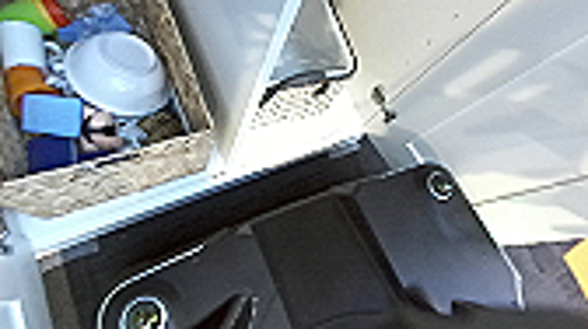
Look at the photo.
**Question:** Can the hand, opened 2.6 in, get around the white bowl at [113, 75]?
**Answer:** no

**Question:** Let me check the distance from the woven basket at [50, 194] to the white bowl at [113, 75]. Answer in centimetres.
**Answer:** 22.1 cm

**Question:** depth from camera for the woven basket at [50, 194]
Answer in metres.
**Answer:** 0.467 m

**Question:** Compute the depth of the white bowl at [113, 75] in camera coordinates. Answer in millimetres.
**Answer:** 540 mm

